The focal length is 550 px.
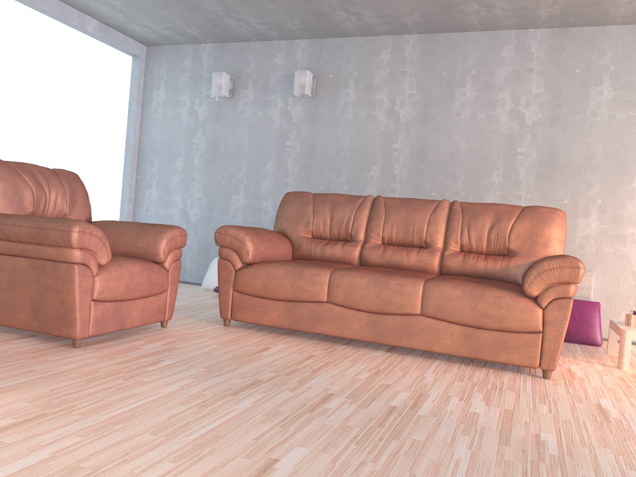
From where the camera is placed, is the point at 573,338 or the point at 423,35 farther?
the point at 423,35

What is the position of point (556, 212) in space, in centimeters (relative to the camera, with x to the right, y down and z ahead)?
(157, -17, 361)

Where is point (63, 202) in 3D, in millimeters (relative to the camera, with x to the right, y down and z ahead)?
(-1528, -214, 3300)

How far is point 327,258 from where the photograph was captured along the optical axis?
391 centimetres

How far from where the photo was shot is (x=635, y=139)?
14.0ft

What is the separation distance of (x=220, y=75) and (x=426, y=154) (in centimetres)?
215

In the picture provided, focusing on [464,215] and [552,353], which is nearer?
[552,353]

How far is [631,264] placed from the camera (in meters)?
4.26

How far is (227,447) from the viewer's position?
1.66 metres

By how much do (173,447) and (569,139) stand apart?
3977mm

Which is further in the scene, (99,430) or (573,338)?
(573,338)

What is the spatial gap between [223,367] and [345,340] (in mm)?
1087

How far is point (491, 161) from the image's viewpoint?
4.63 metres

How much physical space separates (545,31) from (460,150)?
1.16 metres

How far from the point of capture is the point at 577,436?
80.0 inches

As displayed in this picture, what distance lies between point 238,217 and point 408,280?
8.92ft

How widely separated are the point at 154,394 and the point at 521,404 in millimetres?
1534

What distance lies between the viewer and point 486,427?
6.72ft

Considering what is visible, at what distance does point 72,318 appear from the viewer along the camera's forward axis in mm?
2636

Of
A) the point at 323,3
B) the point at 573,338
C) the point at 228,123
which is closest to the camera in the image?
the point at 573,338

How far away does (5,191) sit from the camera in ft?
9.67

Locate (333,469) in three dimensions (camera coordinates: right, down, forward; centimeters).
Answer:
(4, 66, 157)

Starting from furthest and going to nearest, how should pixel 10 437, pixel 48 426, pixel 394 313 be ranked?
pixel 394 313, pixel 48 426, pixel 10 437
